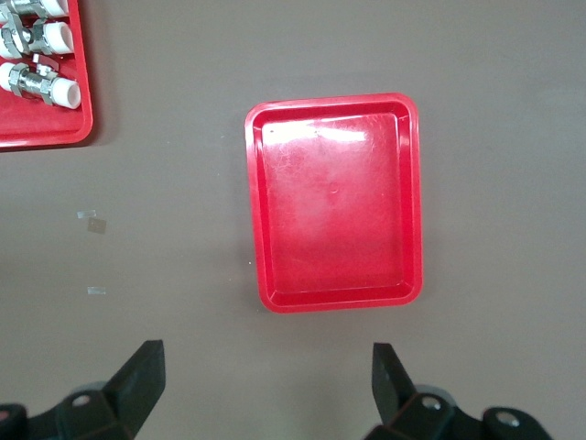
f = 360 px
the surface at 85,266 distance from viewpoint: 59 cm
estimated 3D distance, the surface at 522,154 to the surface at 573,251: 19 cm
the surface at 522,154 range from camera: 57 cm
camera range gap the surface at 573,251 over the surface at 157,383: 45 cm
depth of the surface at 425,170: 57 cm
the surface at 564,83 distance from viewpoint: 55 cm
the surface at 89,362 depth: 62 cm
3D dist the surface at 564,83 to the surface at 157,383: 69 cm
